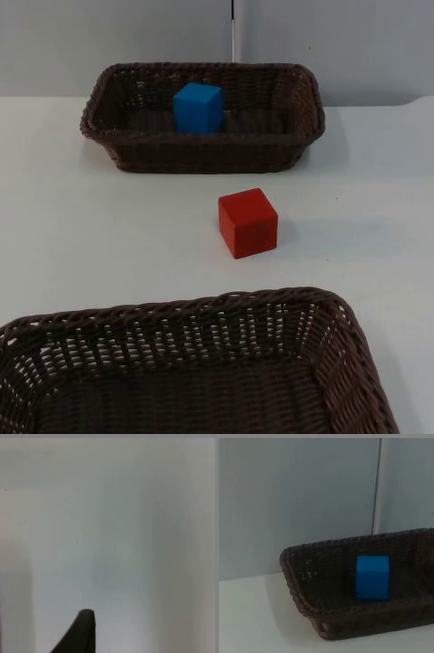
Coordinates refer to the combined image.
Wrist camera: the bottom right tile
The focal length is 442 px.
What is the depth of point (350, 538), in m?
0.74
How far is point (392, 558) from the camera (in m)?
0.76
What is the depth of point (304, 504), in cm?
72.0
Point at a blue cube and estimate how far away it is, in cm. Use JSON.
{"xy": [372, 576], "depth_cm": 66.6}
